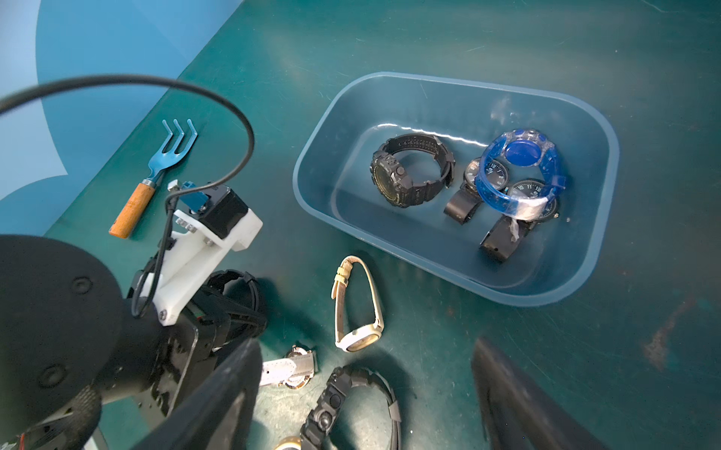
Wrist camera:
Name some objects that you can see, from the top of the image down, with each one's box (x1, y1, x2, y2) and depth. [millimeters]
- blue plastic bin: [293, 72, 619, 306]; 297 mm
- blue transparent watch: [474, 129, 567, 221]; 230 mm
- black wristwatch: [370, 134, 455, 208]; 245 mm
- black wristwatch: [444, 158, 509, 225]; 236 mm
- black wristwatch: [480, 179, 558, 263]; 216 mm
- beige strap watch: [331, 255, 384, 352]; 207 mm
- black wristwatch: [300, 366, 401, 450]; 174 mm

